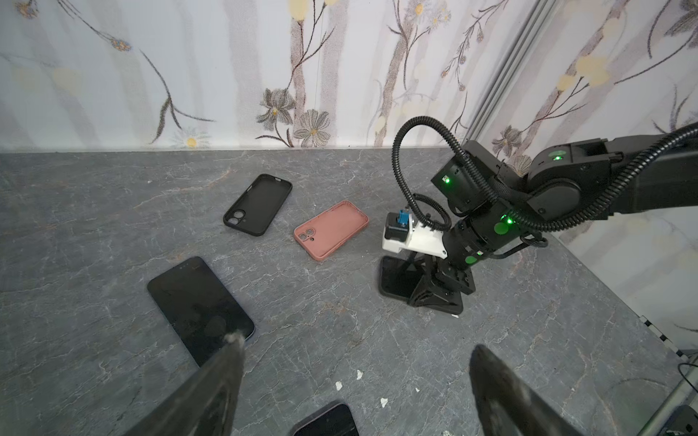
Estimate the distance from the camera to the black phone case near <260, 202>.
47.4 cm

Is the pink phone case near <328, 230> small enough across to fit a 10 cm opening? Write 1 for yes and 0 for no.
1

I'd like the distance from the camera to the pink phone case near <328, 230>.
46.7 cm

